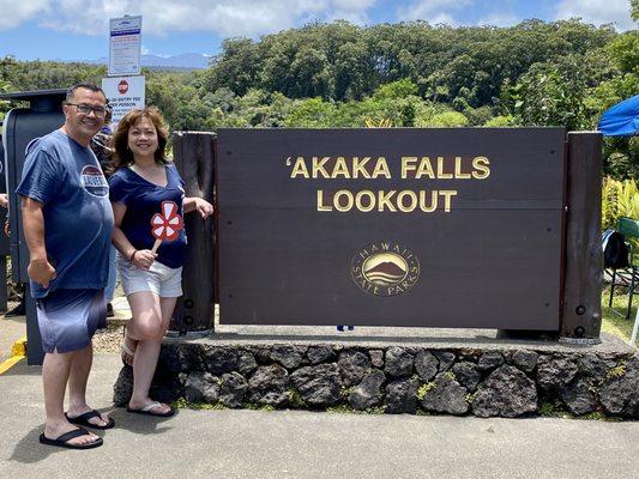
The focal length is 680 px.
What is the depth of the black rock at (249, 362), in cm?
416.4
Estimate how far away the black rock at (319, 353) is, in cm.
412.5
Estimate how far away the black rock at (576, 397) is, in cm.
403.5
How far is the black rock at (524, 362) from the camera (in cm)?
403.9
